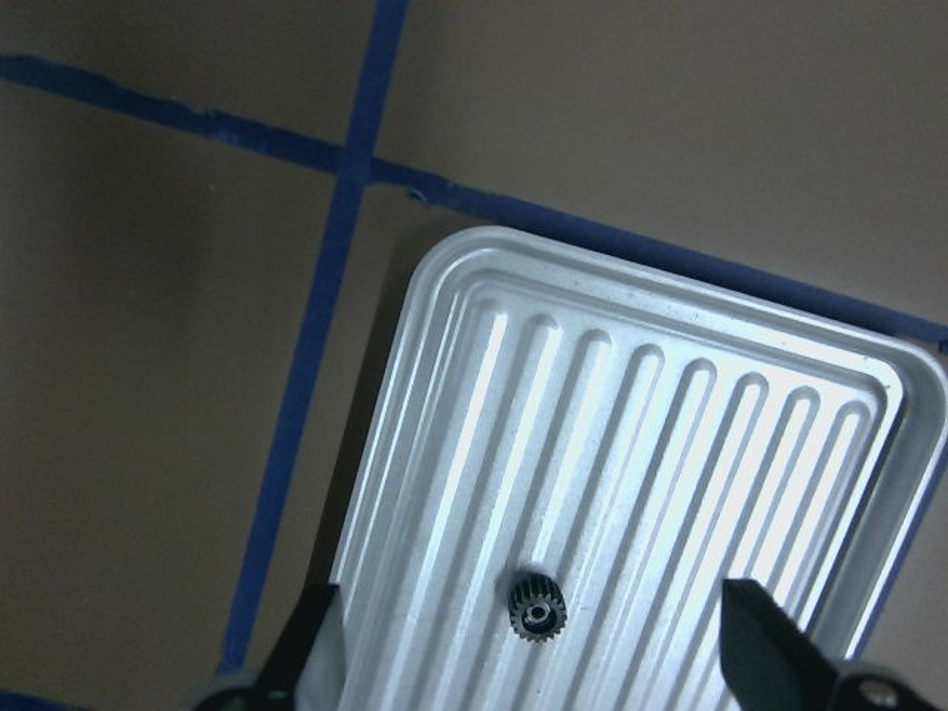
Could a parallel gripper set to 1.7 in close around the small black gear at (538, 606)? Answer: Yes
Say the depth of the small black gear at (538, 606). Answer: 25.6 cm.
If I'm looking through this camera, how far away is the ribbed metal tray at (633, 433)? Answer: Depth: 25.4 cm.
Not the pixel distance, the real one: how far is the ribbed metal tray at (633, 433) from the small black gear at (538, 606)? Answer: My estimate is 7.3 cm.
